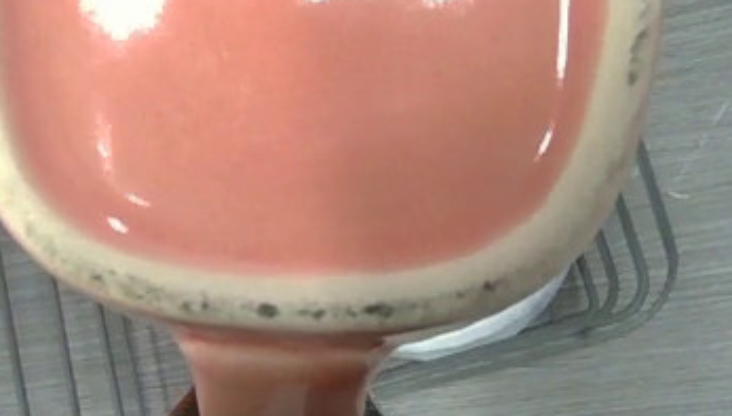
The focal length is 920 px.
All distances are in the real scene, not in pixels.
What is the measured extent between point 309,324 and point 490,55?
29 mm

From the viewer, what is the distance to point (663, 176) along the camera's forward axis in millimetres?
391

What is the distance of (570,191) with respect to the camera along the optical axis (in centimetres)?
8.3

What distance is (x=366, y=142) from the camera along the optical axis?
81mm

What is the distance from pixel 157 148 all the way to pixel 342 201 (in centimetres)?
1.7

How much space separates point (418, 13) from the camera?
8.1 cm

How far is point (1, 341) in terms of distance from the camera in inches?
17.31

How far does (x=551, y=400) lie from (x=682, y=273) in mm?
74

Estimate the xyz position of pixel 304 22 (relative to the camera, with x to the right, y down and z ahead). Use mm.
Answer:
(-5, -16, 80)

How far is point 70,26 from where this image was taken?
0.261 ft

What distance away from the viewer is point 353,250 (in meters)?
0.082

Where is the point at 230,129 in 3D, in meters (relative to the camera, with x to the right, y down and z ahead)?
(-0.012, -0.007, 0.081)

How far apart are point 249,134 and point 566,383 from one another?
1.051 feet

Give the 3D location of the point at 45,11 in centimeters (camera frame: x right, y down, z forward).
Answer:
(-2.8, -1.7, 7.9)

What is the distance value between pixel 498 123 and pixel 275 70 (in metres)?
0.020

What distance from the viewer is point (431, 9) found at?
8.1cm

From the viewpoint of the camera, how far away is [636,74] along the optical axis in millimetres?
84

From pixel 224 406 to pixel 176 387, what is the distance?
334mm
